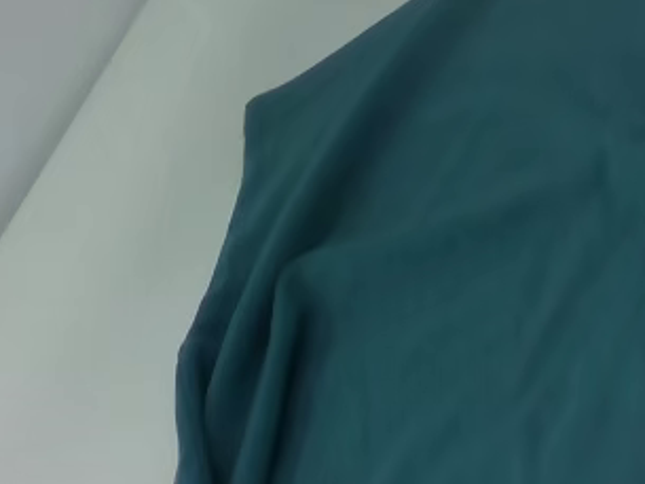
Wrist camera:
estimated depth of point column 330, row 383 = 525 mm
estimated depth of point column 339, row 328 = 548 mm
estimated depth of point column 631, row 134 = 491 mm
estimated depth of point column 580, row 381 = 420 mm
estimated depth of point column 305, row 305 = 571 mm
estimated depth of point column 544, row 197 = 504 mm
